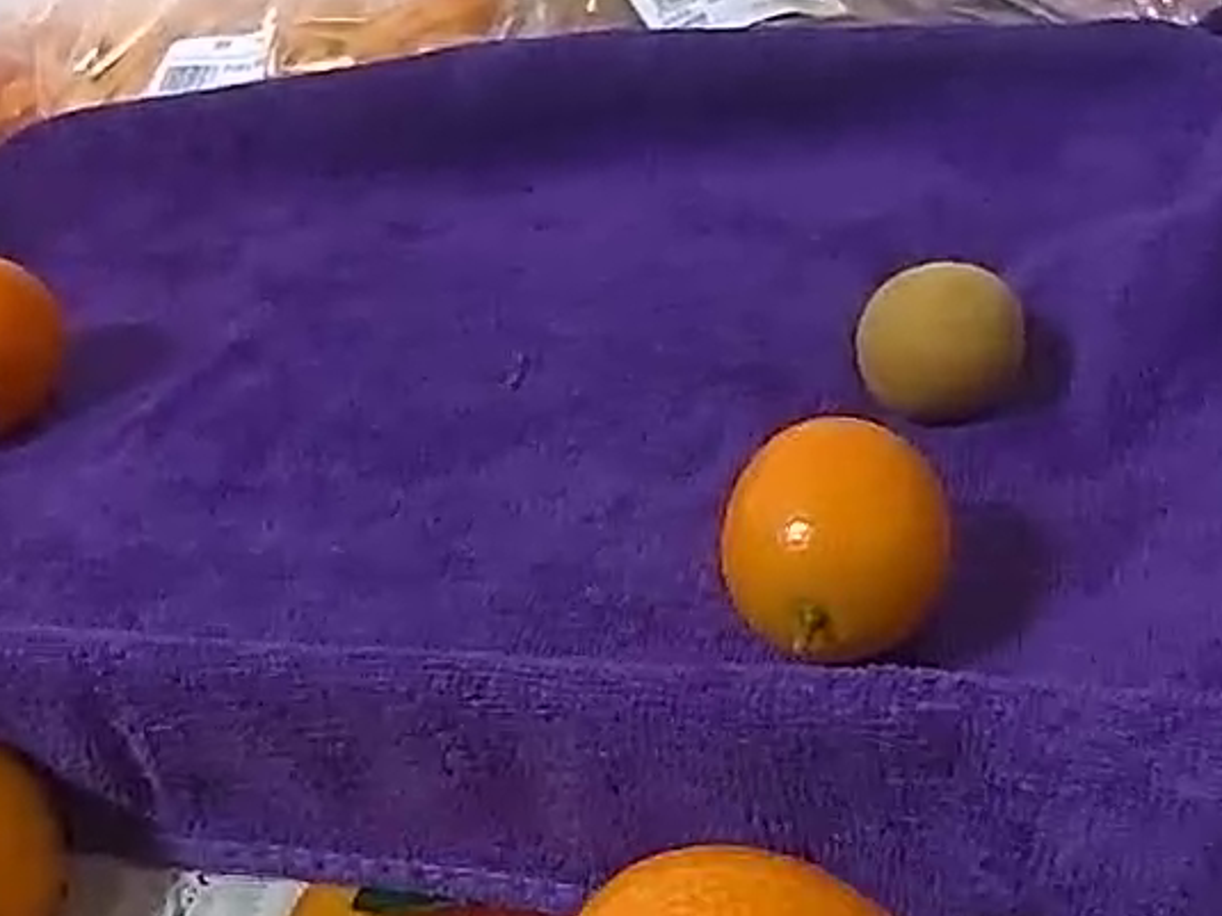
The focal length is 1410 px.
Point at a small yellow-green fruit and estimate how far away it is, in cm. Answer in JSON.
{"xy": [937, 341], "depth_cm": 22.1}
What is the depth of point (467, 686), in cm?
15.4
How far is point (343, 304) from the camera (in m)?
0.296
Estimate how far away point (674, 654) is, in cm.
20.0
